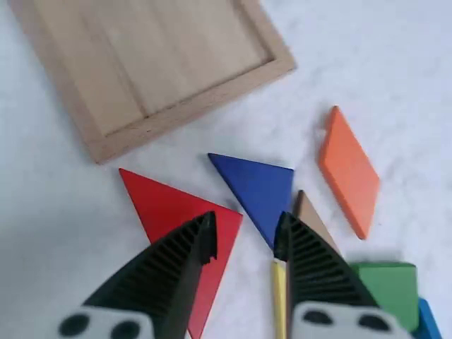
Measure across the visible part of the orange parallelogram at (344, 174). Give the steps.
Actual size ≈ 2.8 cm
Endpoints: (328, 184), (370, 161)
Size in pixels = √((370 - 328)² + (184 - 161)²) = 48 px
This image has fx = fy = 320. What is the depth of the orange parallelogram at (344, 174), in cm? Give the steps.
Depth = focal length × actual size / size in pixels = 320 × 2.8 / 48 = 18.7 cm
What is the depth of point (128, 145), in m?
0.17
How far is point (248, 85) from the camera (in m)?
0.18
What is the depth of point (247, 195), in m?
0.17
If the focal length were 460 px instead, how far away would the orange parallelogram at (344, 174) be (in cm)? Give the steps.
Depth = focal length × actual size / size in pixels = 460 × 2.8 / 48 = 26.8 cm
